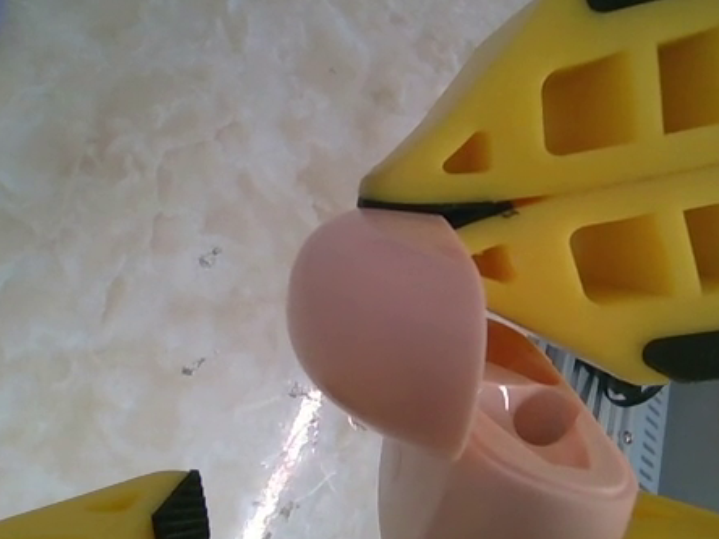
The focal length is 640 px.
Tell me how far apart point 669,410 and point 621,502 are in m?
0.52

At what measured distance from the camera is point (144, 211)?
296 mm

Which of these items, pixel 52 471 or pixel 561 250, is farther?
pixel 52 471

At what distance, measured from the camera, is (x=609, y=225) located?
8.2 centimetres

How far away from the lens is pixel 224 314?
307 millimetres

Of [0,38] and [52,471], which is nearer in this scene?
[52,471]

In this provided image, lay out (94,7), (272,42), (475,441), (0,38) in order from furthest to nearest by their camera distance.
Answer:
(272,42)
(94,7)
(0,38)
(475,441)

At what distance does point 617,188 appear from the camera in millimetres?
74

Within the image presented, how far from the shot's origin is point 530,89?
0.07 m

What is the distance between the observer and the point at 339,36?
40.0cm

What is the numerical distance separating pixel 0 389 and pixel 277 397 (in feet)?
0.39

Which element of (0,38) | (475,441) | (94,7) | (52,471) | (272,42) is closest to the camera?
(475,441)

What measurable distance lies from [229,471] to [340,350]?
24.5 cm

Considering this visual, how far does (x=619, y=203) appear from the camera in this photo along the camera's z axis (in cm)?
7.4

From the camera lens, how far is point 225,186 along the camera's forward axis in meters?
0.32

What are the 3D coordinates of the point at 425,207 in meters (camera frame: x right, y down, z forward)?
(0.008, -0.008, 0.080)

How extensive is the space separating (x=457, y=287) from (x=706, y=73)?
40mm

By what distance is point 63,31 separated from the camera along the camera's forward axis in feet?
0.96

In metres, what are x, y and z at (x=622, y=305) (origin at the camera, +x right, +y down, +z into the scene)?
(0.032, 0.004, 0.076)

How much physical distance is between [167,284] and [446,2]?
1.033 ft

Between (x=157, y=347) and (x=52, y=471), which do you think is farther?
(x=157, y=347)

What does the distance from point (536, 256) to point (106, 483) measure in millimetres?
235

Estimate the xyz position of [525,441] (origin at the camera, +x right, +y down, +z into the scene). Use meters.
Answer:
(0.021, 0.022, 0.080)
